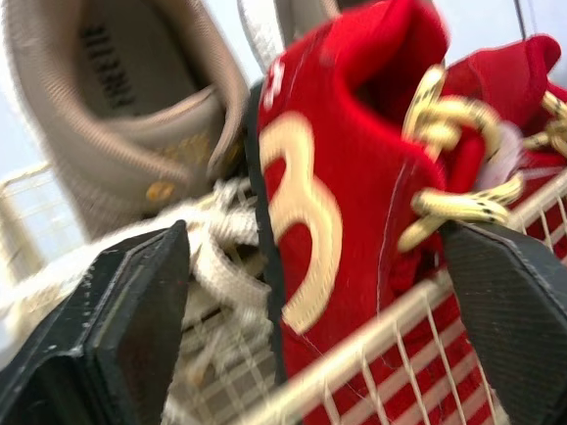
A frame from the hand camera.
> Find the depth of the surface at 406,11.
10.1 cm
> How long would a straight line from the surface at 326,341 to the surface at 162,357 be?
5.9 cm
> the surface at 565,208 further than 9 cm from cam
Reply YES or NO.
YES
